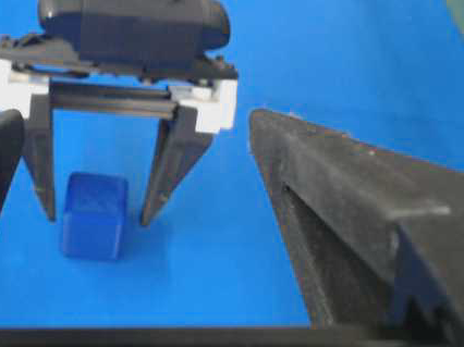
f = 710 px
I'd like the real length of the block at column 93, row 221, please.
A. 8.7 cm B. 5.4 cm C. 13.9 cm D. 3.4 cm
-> B
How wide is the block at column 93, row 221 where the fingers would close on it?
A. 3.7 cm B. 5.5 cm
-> A
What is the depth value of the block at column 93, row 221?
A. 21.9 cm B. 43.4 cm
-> B
